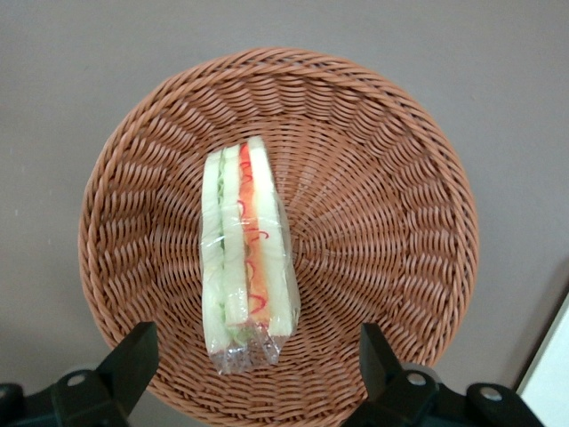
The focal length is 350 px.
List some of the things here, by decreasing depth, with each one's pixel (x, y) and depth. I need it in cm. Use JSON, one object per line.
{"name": "brown wicker basket", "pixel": [380, 205], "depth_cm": 28.8}
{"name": "wrapped sandwich", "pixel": [251, 303], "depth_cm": 18.4}

